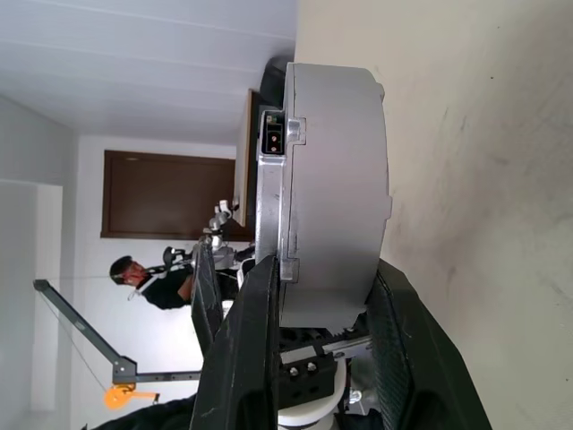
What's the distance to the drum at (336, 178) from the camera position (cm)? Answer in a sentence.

Its depth is about 8.4 cm.

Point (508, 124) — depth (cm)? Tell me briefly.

Depth: 17.6 cm.

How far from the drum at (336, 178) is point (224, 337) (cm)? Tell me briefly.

Roughly 4.3 cm in a straight line.

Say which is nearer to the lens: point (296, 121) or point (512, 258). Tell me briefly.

Looks like point (296, 121).

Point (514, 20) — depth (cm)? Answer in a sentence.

I'd say 17.6 cm.

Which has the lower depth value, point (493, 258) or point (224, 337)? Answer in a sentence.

Pretty sure it's point (224, 337).

